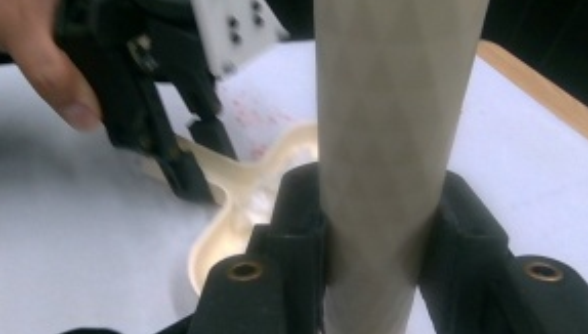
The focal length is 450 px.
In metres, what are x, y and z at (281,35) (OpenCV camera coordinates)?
(-0.006, -0.069, 0.238)

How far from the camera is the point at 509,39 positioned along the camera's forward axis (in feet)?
4.386

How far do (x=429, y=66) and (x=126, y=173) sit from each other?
0.904ft

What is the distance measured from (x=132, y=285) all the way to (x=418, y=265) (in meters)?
0.194

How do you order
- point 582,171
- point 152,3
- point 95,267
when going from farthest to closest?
point 582,171 → point 95,267 → point 152,3

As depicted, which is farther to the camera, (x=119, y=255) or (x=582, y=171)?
(x=582, y=171)

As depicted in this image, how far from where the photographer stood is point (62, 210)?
0.278 m

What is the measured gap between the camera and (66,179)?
29.7cm

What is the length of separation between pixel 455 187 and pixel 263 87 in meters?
0.329

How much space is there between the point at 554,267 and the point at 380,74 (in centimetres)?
4.3

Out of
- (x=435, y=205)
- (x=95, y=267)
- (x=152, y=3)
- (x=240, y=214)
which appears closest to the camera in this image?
(x=435, y=205)

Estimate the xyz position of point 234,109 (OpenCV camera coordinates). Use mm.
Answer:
(-48, -47, 376)

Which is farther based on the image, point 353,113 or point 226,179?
point 226,179

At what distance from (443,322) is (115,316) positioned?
0.645ft

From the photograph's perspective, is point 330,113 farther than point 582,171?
No

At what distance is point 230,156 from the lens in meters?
0.304

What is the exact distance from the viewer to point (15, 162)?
30.4cm

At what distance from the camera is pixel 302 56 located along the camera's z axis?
1.507ft

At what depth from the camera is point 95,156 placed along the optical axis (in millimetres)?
316

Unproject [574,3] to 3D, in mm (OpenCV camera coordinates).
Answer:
(778, -455, 1184)

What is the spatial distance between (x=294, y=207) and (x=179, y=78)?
0.184 m

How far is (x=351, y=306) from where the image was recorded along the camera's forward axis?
0.099 m

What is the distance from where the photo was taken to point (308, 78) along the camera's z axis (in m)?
0.427
